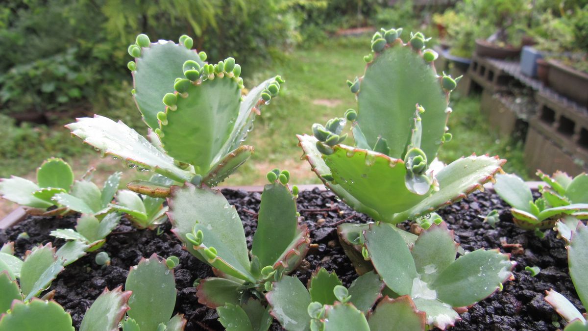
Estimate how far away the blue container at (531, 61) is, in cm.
88.9
